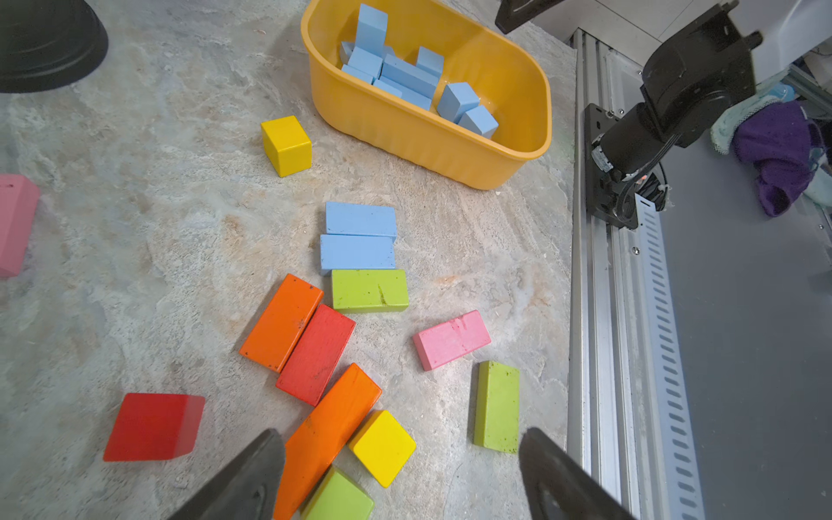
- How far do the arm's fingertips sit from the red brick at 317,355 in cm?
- 11.3 cm
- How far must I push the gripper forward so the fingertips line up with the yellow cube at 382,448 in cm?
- 4.8 cm
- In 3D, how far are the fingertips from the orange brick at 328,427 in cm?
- 10.6 cm
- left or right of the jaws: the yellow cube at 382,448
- Left
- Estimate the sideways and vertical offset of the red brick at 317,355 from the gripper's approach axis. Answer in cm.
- Left: 5.8 cm, down: 4.6 cm
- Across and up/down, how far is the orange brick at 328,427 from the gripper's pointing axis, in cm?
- Left: 4.7 cm, down: 7.5 cm
